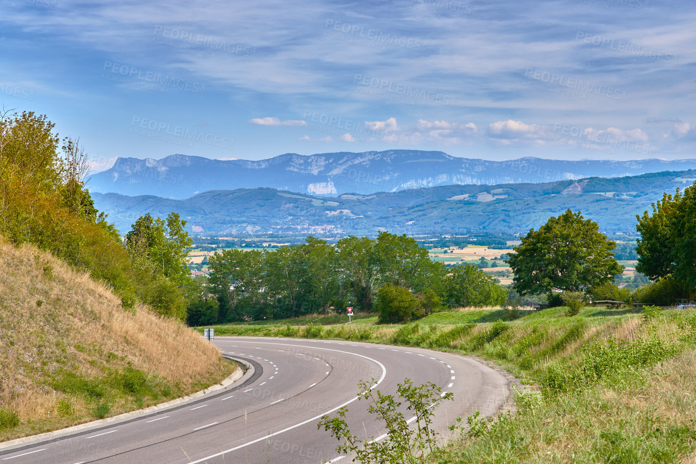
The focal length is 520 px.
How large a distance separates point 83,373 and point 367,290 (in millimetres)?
64957

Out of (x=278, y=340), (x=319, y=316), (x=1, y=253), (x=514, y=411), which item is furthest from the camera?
(x=319, y=316)

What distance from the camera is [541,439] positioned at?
656cm

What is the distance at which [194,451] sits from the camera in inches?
432

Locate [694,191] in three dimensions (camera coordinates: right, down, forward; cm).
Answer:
(2535, -295, 3859)

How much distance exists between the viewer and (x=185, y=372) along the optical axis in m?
20.9

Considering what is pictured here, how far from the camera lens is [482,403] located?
48.7ft

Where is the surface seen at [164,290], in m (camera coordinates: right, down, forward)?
(-12.33, 3.90, 34.38)

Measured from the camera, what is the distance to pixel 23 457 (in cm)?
1075

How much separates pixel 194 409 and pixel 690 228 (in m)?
38.1

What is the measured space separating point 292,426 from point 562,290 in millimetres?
50344

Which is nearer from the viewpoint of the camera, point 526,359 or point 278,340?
point 526,359

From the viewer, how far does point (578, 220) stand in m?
59.2

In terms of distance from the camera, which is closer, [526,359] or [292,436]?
[292,436]

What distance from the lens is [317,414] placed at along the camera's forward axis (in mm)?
14877

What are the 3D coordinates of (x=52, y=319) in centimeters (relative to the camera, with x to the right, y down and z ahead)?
(-1017, 300, 1752)

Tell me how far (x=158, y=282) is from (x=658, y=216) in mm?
45980

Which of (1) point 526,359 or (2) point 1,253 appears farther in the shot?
(1) point 526,359

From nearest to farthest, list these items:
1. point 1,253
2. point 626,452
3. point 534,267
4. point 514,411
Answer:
point 626,452, point 514,411, point 1,253, point 534,267

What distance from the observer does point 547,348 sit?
22109 millimetres

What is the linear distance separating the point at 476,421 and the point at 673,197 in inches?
2190

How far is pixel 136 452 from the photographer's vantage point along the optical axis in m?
11.1

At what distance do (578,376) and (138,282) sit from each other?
1123 inches
